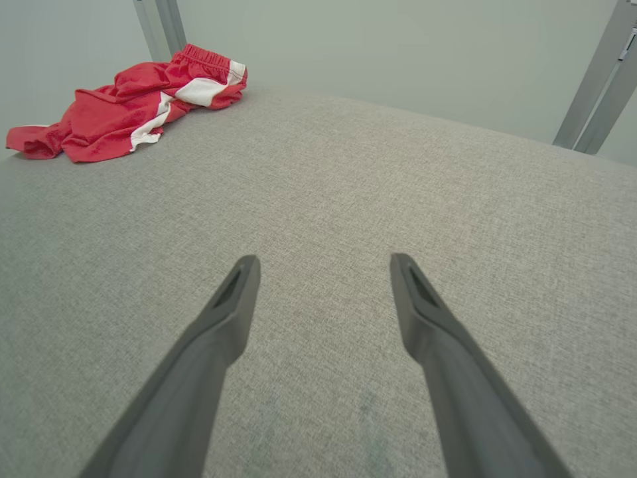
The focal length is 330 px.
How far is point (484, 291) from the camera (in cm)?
19.8
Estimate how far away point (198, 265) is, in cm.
22.8
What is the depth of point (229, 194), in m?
0.279
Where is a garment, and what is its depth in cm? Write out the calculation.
Location: (120, 113)
Edge pixels: (23, 156), (239, 63)
Apparent size = √((239 − 23)² + (156 − 63)²) = 235 px
Physical size ≈ 27.2 cm
Distance from the camera = focal length × physical size ÷ apparent size = 330 × 27.2 ÷ 235 = 38.2 cm
